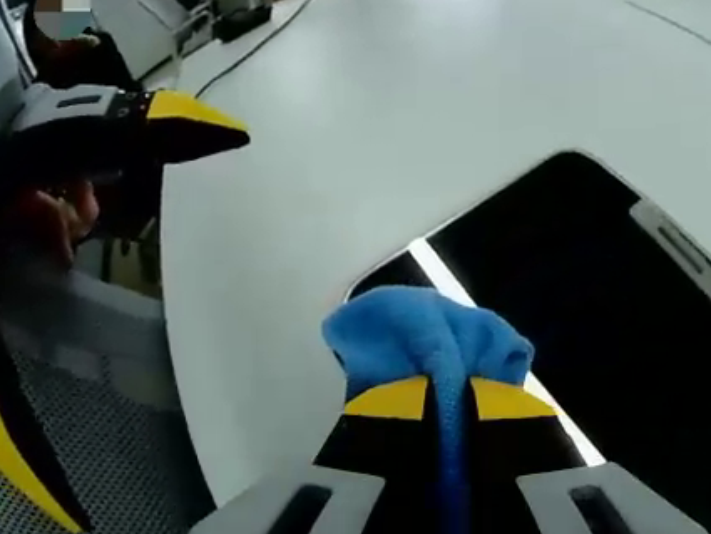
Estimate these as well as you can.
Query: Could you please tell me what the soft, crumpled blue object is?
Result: It is a piece of blue cloth.
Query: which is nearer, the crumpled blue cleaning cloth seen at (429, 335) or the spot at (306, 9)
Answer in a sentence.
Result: Between the crumpled blue cleaning cloth seen at (429, 335) and the spot at (306, 9), the lens is nearest to the crumpled blue cleaning cloth seen at (429, 335).
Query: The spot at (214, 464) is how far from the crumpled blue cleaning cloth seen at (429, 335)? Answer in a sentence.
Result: Going straight from the crumpled blue cleaning cloth seen at (429, 335) to the spot at (214, 464) covers 5.2 inches.
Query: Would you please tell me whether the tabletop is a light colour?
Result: Yes, it is.
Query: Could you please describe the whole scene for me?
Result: A gripper with yellow and black tips is holding a blue cloth over a pale table, where a flat, glossy black object with rounded corners and a light rim is lying. Another yellow and black gripper tip is visible at the upper left. Dark mesh material can be seen beside the table at the lower left, and a dark cable lies near the table's far edge.
